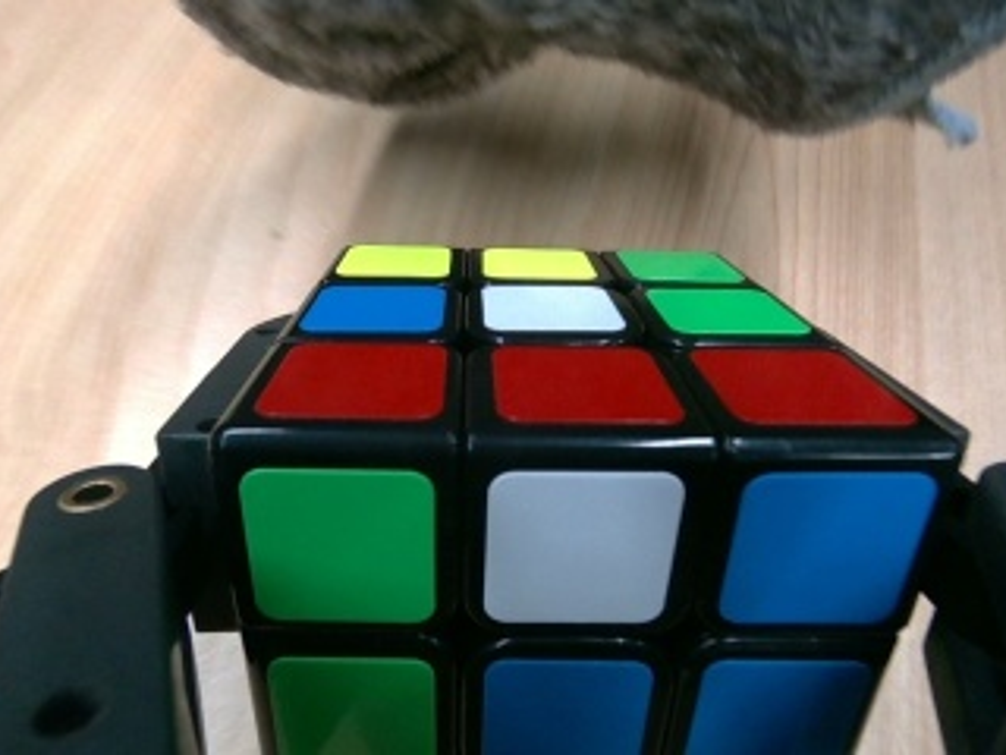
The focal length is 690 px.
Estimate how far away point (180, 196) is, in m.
0.182
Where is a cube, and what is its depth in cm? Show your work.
Location: (570, 473)
Opposite edges: (218, 500), (941, 500)
Size in the image = 941 - 218 = 723 px
True size ≈ 6.8 cm
Depth = focal length × true size / size in the image = 690 × 6.8 / 723 = 6.5 cm
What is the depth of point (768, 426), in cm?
6.3
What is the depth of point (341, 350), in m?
0.076
